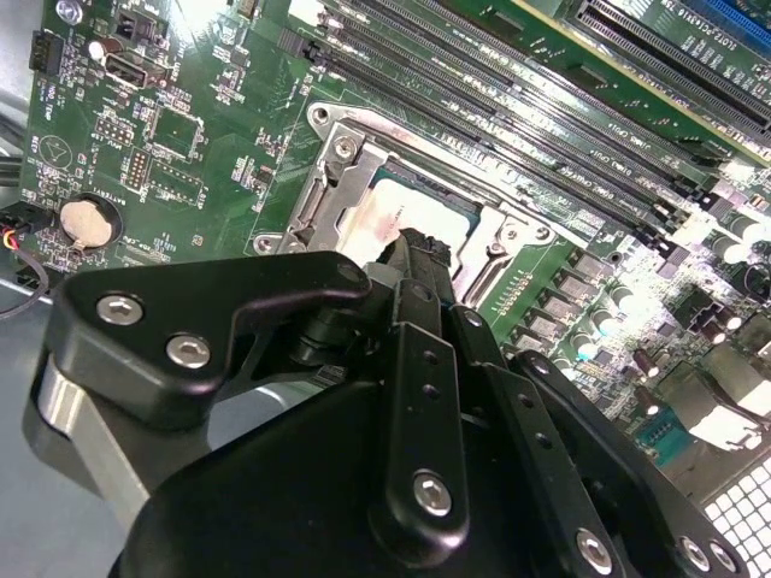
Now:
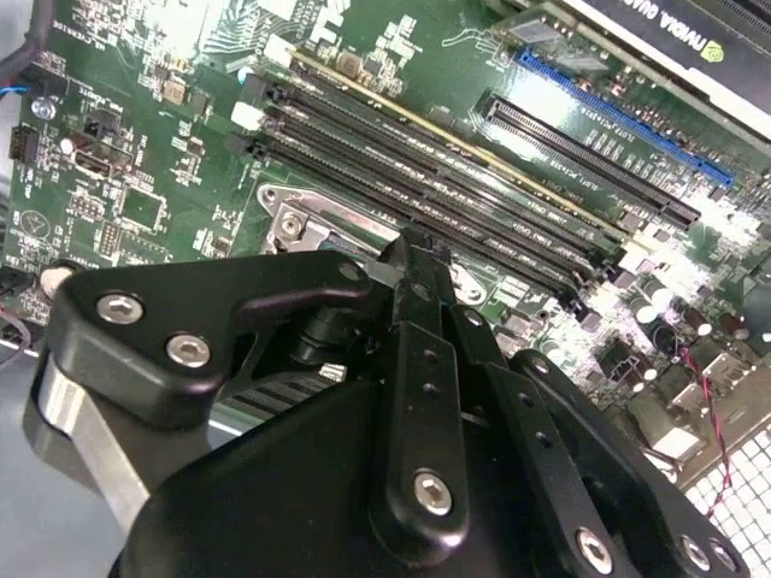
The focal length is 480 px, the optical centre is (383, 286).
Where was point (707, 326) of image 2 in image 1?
out of view
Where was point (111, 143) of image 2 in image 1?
[144, 54]
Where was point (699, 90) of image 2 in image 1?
out of view
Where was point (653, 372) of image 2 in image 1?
[738, 321]
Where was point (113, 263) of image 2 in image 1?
[142, 199]
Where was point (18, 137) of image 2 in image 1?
[40, 44]
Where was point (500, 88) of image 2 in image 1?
out of view
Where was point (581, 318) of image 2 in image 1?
[665, 255]
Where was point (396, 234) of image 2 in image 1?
[461, 161]
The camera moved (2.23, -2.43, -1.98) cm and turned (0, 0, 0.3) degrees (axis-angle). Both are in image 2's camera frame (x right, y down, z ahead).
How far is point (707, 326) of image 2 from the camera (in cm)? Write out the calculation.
Match in image 1: out of view, so can't triangulate
Estimated depth ≈ 19.4 cm
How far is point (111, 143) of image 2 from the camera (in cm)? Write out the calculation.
Match in image 1: (144, 54)
Lens distortion: small
Corrected for the turn = (144, 54) rotated by (0, 0, -0.3) degrees = (143, 55)
Shift in y = 55 − 143 = -88 px
Pixels from centre = 55 − 286 = -231 px
Depth = (focal length × move down − pixels from centre × move ahead) / shift = (480 × (-2.43) − (-231) × (-1.98)) / (-88) = (-1166.4 − 457.38) / (-88) = -1623.78 / (-88) = 18.5 cm
